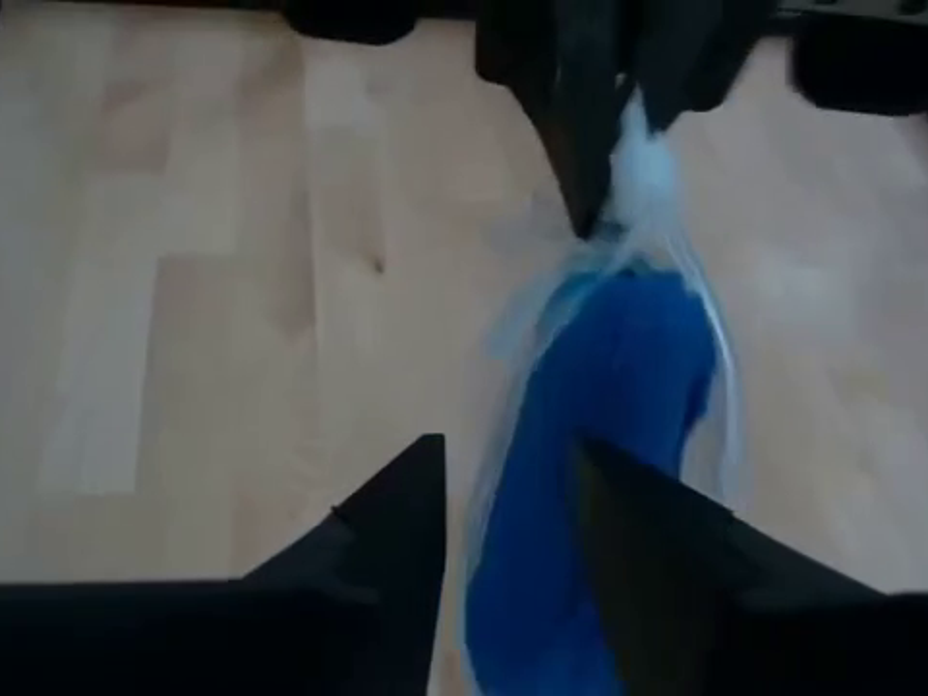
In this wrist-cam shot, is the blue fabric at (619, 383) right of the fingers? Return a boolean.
True
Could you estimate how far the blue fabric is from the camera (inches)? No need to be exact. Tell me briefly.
I'd estimate 4 inches.
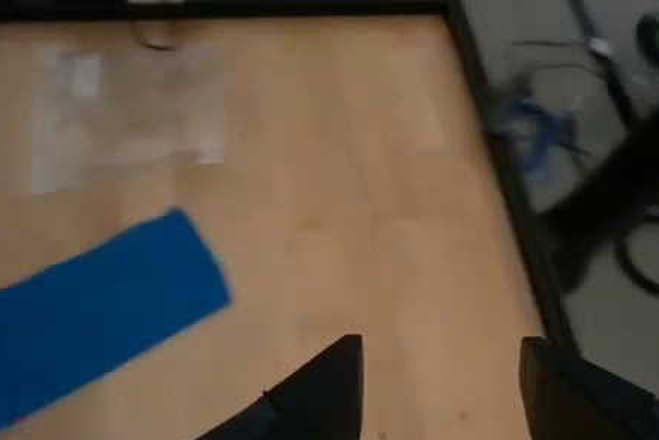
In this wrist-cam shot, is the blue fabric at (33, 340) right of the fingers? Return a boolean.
False
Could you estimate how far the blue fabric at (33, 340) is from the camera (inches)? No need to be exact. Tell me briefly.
I'd estimate 14 inches.
